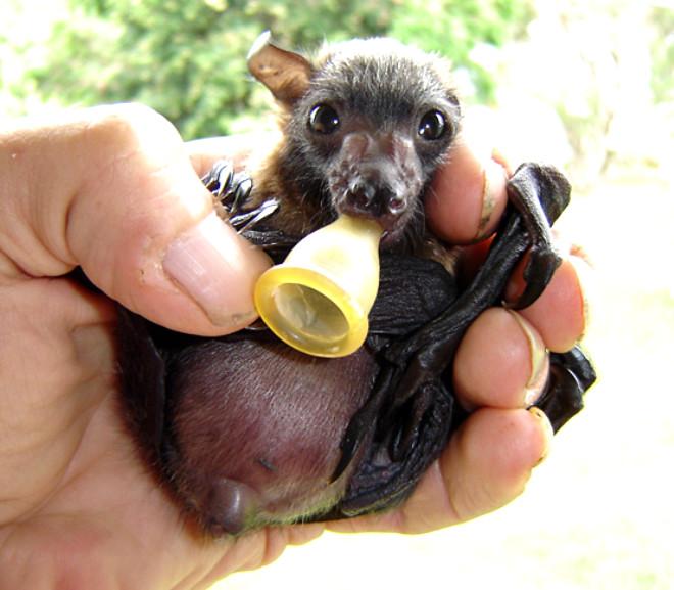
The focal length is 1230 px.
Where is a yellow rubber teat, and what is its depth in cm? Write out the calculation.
Position in the image: (324, 288)
Opposite edges: (289, 345), (368, 220)
Apparent size = sqrt((368 - 289)^2 + (345 - 220)^2) = 148 px
Real size: about 2.4 cm
Depth = focal length * real size / apparent size = 1230 * 2.4 / 148 = 19.9 cm
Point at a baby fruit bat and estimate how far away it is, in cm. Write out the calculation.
Position in the image: (421, 313)
Opposite edges: (241, 530), (441, 63)
Apparent size = sqrt((441 - 241)^2 + (530 - 63)^2) = 508 px
Real size: about 9.9 cm
Depth = focal length * real size / apparent size = 1230 * 9.9 / 508 = 24.0 cm
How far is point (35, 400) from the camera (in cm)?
24.0
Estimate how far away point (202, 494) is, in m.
0.234
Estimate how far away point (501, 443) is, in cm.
24.6
